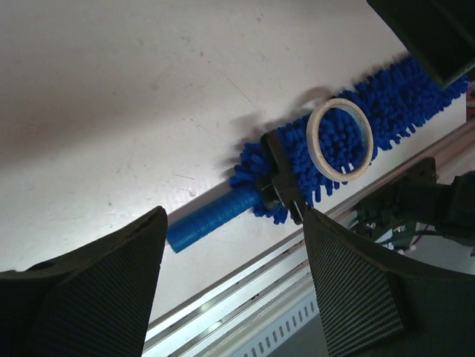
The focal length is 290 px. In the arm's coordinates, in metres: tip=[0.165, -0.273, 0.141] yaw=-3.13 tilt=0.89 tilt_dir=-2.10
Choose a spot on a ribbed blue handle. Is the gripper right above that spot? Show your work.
Ribbed blue handle: pixel (210, 217)
Going straight down, the gripper lands at: (156, 180)
Offset right in the image ≈ 0.042 m
Offset up in the image ≈ -0.035 m
Image right, in the arm's axes = (cos(yaw), sin(yaw)) = (cos(-3.13), sin(-3.13)) = (-1.000, -0.012)
Image up, in the arm's axes = (-sin(yaw), cos(yaw)) = (0.012, -1.000)
Move = offset right × image right + offset up × image up = 0.042 × (-1.000, -0.012) + (-0.035) × (0.012, -1.000) = (-0.042, 0.034) m
New position = tip + move = (0.165, -0.273) + (-0.042, 0.034) = (0.123, -0.239) m
Length of the move = √((-0.042)² + 0.034²) = 0.054 m
Lined up (within 0.02 m)? 0.054 ≥ 0.02, so no
